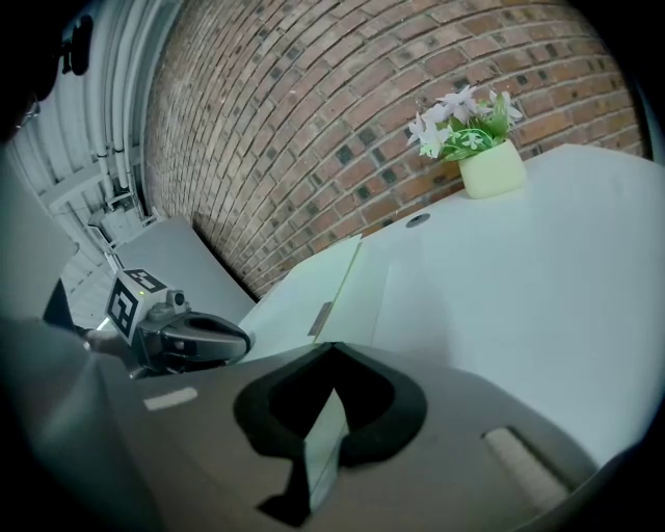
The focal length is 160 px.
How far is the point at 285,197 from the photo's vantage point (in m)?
0.528

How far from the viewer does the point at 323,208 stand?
19.64 inches

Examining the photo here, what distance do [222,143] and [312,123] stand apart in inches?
16.55

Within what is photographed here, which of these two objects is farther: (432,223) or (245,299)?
(245,299)

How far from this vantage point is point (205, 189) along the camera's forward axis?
2.166 feet

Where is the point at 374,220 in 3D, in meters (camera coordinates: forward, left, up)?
(0.459, -0.128, 0.135)

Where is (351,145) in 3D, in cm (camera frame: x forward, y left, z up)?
(35.7, -5.1, 31.5)

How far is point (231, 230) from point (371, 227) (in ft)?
2.413

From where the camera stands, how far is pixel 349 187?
428mm

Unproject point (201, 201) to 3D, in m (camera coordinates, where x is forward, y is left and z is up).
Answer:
(0.729, 0.770, 0.377)

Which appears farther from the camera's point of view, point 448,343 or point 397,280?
point 397,280

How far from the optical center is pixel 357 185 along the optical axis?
41.5 centimetres

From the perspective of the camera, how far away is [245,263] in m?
0.894

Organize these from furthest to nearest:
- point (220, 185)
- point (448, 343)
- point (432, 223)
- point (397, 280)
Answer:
1. point (220, 185)
2. point (432, 223)
3. point (397, 280)
4. point (448, 343)

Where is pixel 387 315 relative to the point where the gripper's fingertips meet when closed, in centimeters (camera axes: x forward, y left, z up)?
(6.5, -7.0, -0.5)

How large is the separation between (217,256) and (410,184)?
124.2cm

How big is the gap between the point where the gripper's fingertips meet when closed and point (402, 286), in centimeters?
13.5

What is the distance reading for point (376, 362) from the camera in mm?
80

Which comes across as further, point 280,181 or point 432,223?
point 280,181

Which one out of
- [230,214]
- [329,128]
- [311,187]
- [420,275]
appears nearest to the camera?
[420,275]

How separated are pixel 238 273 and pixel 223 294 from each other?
0.199m

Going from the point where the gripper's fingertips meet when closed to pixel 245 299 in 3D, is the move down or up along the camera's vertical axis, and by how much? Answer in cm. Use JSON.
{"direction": "down", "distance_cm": 17.9}

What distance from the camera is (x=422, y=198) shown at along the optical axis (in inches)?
14.52

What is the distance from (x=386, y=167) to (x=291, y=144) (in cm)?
29.2

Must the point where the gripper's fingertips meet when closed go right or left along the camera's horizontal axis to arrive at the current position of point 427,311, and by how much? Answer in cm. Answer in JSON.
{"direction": "right", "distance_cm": 10.2}

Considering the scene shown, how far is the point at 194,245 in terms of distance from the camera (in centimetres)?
79.9

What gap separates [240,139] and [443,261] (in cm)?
71.3
